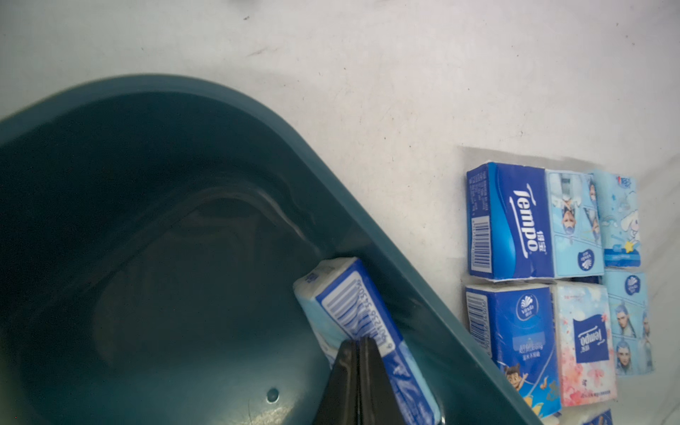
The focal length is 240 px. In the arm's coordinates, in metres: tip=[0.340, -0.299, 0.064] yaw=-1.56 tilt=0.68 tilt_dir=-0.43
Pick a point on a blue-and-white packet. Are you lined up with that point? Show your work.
Blue-and-white packet: at (353, 305)
Where the gripper would land if lowered vertically: (326, 317)
Gap right in the image ≈ 0.000 m
Gap up in the image ≈ 0.016 m
Image right, in the arm's axes = (cos(yaw), sin(yaw)) = (cos(-1.56), sin(-1.56)) = (0.011, -1.000)
Image up, in the arm's axes = (-sin(yaw), cos(yaw)) = (1.000, 0.011)
Move = gap right · image right + gap up · image up = 0.000 · (0.011, -1.000) + 0.016 · (1.000, 0.011) = (0.016, 0.000) m
New position = tip + move = (0.340, -0.299) + (0.016, 0.000) = (0.356, -0.299) m
Distance to move = √(0.016² + 0.000²) = 0.016 m
Lined up (within 0.02 m)? 0.016 < 0.02, so yes
